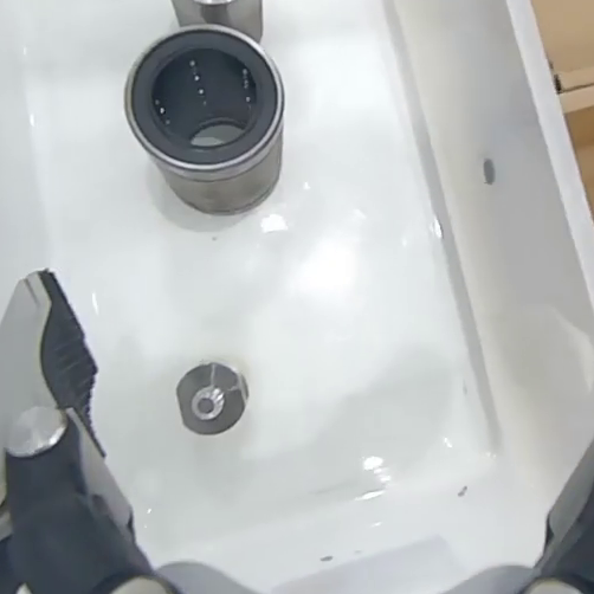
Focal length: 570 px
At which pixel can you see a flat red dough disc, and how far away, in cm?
I can't find the flat red dough disc in this picture.
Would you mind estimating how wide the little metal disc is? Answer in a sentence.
A grasp on the little metal disc requires a jaw opening of about 2.3 cm.
